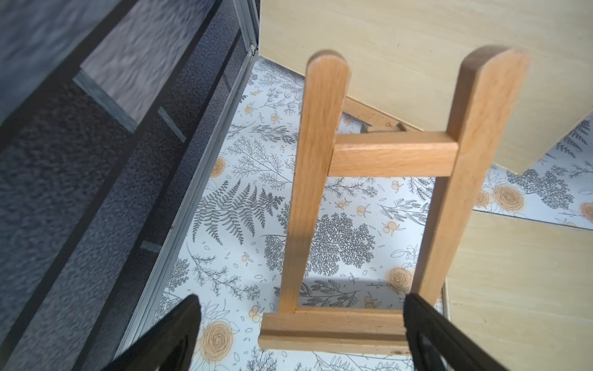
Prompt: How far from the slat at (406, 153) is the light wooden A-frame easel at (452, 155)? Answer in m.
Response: approx. 0.022 m

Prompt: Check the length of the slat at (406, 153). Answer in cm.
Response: approx. 6.0 cm

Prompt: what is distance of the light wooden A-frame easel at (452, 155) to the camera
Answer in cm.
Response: approx. 10.3 cm

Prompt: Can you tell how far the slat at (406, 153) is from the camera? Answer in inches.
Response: approx. 4.1 in

